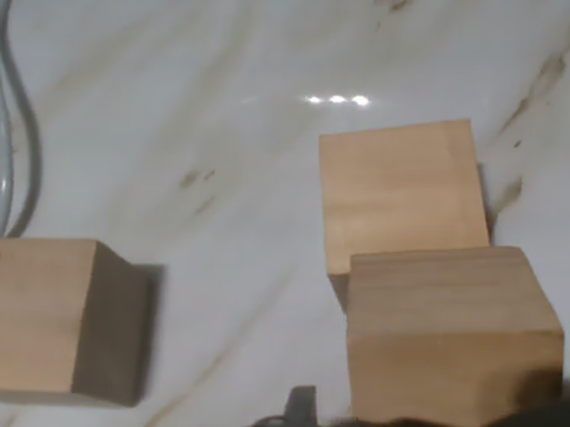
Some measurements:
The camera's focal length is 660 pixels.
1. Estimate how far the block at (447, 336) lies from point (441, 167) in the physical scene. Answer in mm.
~88 millimetres.
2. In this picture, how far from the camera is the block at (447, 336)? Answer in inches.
~7.0 inches.
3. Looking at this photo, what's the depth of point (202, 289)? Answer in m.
~0.310 metres.
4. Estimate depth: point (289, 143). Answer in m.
~0.331 metres.
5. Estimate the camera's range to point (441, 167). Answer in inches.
~9.8 inches.
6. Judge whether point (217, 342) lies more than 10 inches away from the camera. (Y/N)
Y.
